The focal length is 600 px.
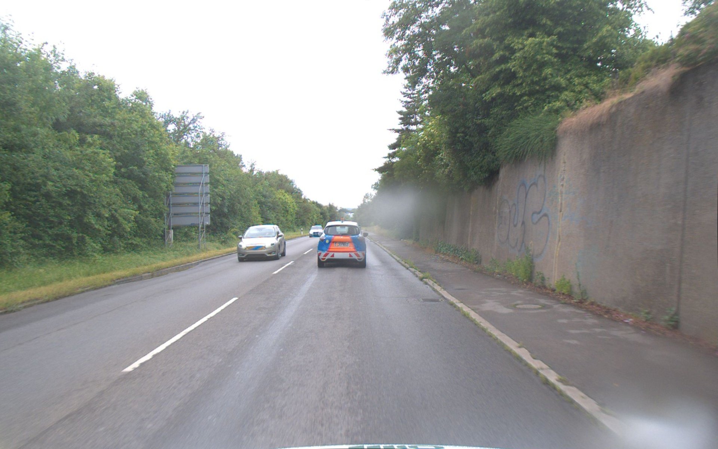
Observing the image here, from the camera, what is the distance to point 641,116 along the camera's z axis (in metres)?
9.16

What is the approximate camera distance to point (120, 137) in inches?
1227

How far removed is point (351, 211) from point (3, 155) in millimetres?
10465

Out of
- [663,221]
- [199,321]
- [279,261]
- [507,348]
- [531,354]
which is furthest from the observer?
[279,261]

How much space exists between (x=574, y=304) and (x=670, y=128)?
3.47 m

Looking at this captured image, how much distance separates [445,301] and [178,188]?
2631 cm

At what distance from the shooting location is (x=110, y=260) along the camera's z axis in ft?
73.7

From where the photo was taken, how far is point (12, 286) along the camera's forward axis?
1567 centimetres

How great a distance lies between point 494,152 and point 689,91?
32.6ft

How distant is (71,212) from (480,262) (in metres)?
15.1

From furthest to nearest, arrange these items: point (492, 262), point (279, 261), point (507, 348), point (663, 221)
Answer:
point (279, 261)
point (492, 262)
point (663, 221)
point (507, 348)

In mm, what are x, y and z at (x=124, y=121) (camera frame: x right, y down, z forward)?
(-11893, -4672, 29888)

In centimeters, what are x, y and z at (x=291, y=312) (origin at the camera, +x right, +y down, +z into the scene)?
(-122, 146, 1015)

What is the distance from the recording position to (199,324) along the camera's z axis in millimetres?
9013

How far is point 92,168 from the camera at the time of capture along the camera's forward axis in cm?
2382

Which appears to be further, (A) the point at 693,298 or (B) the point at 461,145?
(B) the point at 461,145

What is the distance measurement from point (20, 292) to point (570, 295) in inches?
462

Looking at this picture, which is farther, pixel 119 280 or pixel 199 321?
pixel 119 280

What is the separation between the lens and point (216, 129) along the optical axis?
53213mm

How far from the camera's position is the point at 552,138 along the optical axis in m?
12.8

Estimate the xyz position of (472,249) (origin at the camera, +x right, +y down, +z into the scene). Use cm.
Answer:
(360, 91, 2014)

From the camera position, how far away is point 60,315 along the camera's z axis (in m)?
10.8
